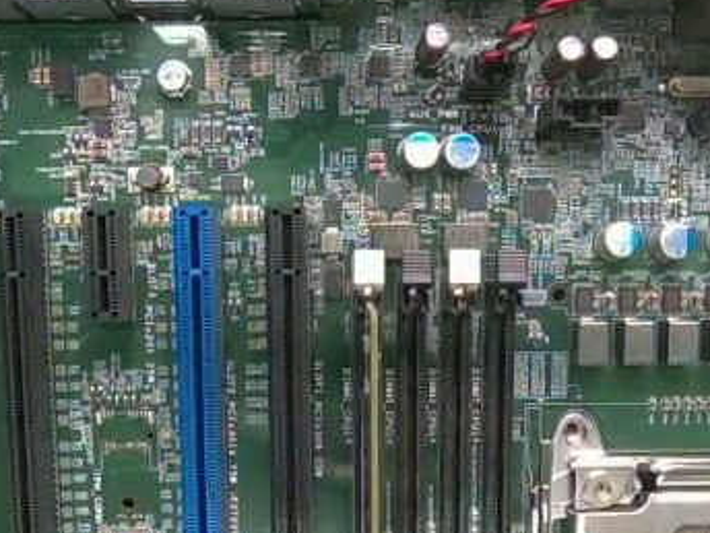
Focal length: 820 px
1. Does this frame include the ram? Reply YES or NO.
YES
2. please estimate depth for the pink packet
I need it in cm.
not in view
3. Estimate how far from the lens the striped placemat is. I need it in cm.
no striped placemat visible
